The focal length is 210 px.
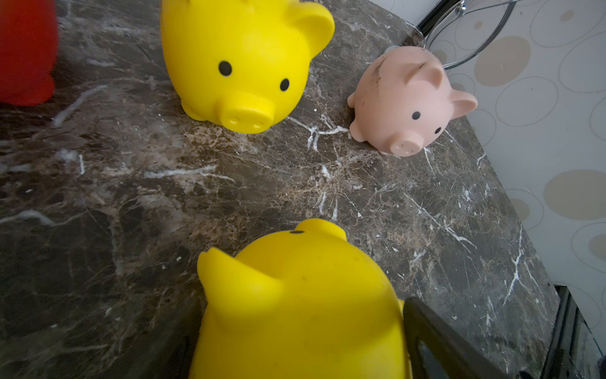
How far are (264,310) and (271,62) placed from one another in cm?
12.1

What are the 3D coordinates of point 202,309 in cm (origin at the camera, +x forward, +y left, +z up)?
(13.6, 6.3, -7.2)

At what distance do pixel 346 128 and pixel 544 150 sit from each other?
21.97 inches

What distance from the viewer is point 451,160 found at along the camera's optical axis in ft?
1.344

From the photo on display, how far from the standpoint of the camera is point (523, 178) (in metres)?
0.531

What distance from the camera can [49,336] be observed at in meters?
0.104

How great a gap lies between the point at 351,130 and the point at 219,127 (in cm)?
16.5

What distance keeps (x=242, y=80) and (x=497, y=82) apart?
713 millimetres

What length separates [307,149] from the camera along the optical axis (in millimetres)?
231

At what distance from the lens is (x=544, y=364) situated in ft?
1.091

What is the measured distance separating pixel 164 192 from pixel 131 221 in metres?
0.025

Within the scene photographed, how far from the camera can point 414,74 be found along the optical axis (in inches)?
7.93

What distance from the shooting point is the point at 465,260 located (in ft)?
1.040

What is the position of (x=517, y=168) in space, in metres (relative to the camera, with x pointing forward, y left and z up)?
(0.537, -0.552, 0.048)

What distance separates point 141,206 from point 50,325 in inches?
2.61

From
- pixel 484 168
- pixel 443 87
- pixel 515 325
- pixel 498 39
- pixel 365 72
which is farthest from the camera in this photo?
pixel 498 39

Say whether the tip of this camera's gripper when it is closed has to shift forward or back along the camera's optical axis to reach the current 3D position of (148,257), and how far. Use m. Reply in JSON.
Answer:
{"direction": "forward", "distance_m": 0.038}

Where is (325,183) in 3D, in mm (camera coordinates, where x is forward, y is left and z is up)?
(227, -27, 6)

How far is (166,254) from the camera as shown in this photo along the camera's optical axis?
138 mm

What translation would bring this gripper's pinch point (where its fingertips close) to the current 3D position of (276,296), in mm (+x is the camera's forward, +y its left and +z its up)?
(-19, 9, 15)

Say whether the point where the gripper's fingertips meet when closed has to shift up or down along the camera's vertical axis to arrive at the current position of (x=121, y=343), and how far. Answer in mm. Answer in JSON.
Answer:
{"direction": "down", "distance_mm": 28}

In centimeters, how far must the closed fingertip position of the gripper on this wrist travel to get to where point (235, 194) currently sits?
10.6

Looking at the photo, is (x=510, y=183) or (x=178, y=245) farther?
(x=510, y=183)

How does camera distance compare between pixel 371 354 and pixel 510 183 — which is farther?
pixel 510 183

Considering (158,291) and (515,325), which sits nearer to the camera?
(158,291)

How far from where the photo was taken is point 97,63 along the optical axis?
155 millimetres

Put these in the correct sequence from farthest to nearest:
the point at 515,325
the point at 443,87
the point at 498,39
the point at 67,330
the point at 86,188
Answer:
the point at 498,39 > the point at 515,325 > the point at 443,87 > the point at 86,188 > the point at 67,330
